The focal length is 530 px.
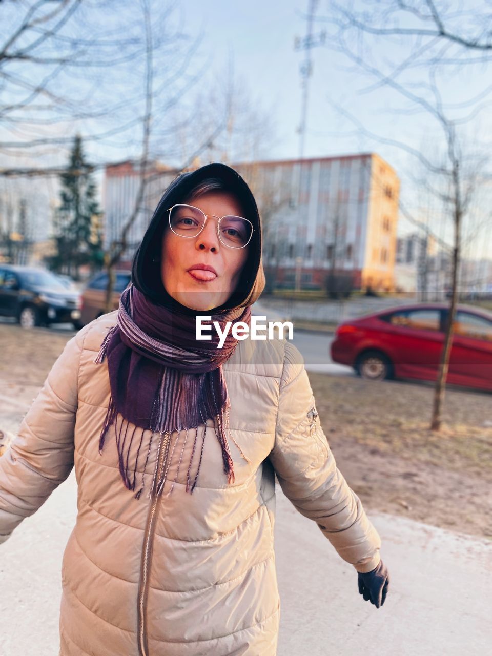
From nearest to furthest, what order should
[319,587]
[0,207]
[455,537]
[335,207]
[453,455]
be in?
[319,587], [455,537], [453,455], [335,207], [0,207]

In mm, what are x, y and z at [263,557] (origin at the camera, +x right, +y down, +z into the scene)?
(47, 613, 1411)

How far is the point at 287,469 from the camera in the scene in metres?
1.45

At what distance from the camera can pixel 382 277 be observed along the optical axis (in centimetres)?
3145

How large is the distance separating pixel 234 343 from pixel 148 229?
0.37 metres

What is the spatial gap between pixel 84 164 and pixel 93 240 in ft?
127

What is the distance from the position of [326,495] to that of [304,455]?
0.51 ft

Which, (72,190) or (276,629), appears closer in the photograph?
(276,629)

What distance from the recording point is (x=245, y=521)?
139 cm

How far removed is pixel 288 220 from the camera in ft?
101

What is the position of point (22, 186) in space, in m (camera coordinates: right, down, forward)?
(-15.23, -9.61, 36.03)

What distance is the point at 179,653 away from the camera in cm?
125

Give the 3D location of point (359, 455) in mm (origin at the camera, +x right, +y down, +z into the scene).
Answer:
(1011, 1134, 4715)

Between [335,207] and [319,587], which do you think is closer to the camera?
[319,587]

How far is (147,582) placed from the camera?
1.25 meters

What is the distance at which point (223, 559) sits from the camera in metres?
1.30

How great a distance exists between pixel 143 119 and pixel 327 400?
15.3 ft

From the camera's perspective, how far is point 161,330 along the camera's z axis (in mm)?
1317

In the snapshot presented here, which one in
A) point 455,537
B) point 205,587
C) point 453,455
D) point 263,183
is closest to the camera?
point 205,587

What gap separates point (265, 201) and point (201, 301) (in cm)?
1447

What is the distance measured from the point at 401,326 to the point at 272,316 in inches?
93.8

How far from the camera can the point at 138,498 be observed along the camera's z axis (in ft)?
4.16

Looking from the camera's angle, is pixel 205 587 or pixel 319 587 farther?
pixel 319 587
